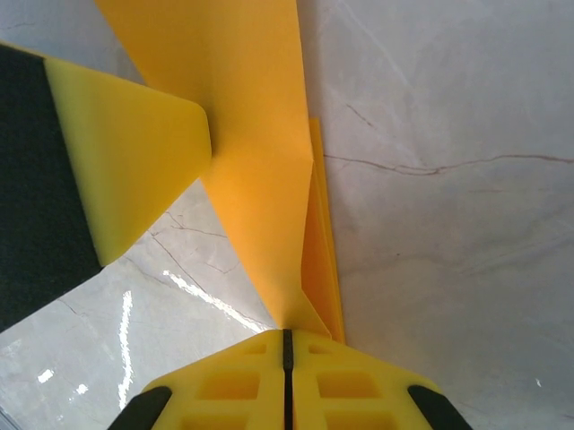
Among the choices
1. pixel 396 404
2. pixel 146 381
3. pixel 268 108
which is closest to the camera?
pixel 396 404

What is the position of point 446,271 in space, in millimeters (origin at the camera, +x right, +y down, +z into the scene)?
(34, 12, 73)

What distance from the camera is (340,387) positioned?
71mm

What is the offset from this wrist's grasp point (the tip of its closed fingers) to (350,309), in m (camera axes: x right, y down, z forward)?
(0.015, -0.012, -0.006)

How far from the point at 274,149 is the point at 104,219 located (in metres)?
0.04

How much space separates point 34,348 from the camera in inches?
7.61

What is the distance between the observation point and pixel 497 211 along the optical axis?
0.214 ft

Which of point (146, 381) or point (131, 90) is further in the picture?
point (146, 381)

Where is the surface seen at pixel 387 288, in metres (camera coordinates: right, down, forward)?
(0.024, 0.016, 0.081)

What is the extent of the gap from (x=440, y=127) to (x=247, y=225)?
50 millimetres

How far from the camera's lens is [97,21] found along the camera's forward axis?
9.8cm

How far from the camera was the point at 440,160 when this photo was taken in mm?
67

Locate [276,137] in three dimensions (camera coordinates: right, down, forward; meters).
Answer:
(-0.001, -0.018, 0.080)

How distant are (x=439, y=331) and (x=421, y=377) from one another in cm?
1.6

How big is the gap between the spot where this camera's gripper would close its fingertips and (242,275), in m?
0.02

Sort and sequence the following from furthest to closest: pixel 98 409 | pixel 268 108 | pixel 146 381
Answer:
pixel 98 409 → pixel 146 381 → pixel 268 108

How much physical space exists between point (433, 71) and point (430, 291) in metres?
0.04

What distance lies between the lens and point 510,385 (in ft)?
0.24

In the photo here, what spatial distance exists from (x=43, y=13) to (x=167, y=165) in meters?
0.08

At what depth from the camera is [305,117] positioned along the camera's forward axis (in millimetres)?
76

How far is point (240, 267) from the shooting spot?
3.95 inches

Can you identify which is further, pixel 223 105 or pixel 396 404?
pixel 223 105

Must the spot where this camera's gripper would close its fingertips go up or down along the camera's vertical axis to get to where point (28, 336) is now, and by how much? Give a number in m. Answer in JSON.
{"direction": "down", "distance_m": 0.031}

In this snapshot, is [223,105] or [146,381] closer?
[223,105]

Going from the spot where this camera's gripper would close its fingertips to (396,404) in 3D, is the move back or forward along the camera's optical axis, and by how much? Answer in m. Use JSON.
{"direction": "back", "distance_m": 0.035}

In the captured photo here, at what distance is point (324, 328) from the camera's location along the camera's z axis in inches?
3.51

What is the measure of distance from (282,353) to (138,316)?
0.264 feet
